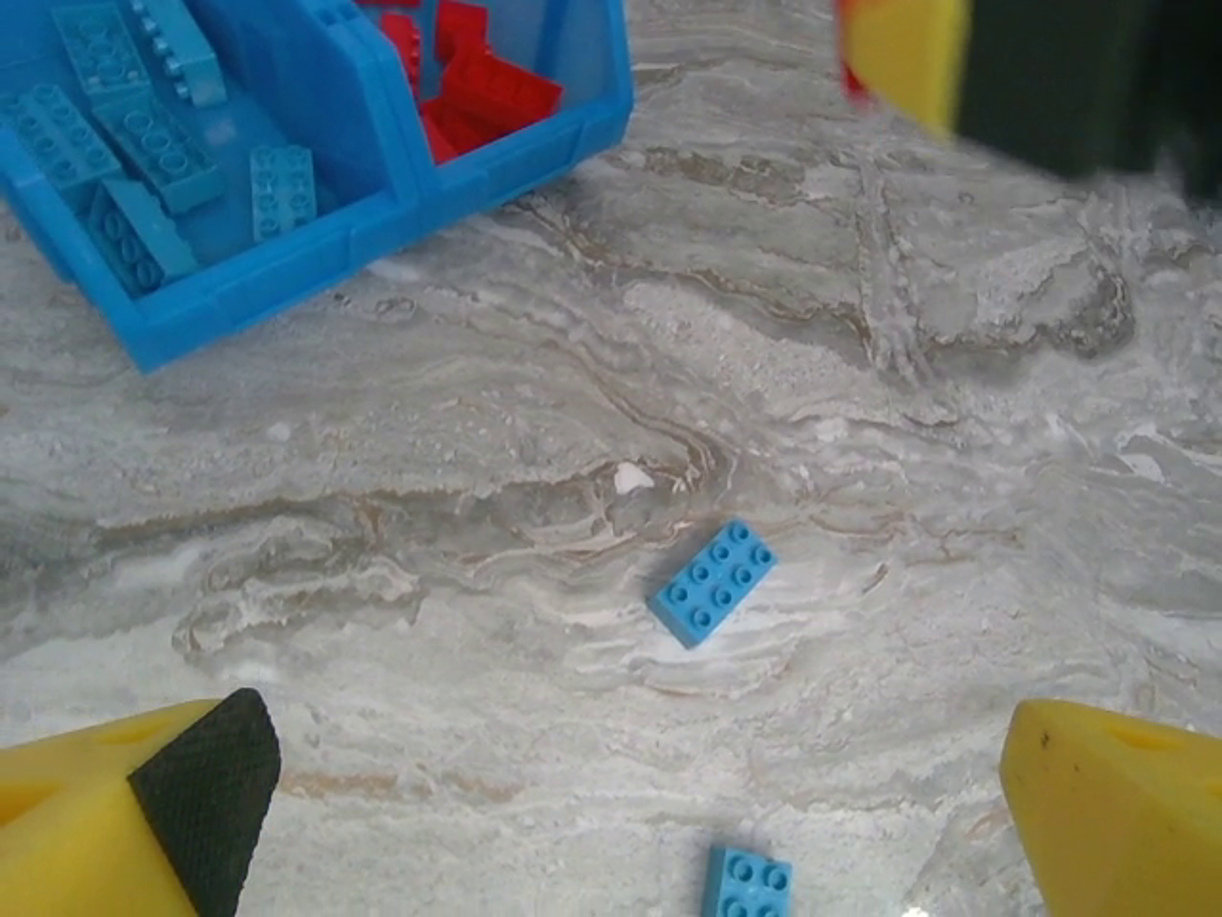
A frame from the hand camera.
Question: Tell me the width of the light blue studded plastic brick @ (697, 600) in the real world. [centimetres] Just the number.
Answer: 3.1

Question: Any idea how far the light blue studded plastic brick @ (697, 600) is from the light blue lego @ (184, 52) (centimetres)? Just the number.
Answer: 40.3

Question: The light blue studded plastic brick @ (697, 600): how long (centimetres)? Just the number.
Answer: 6.6

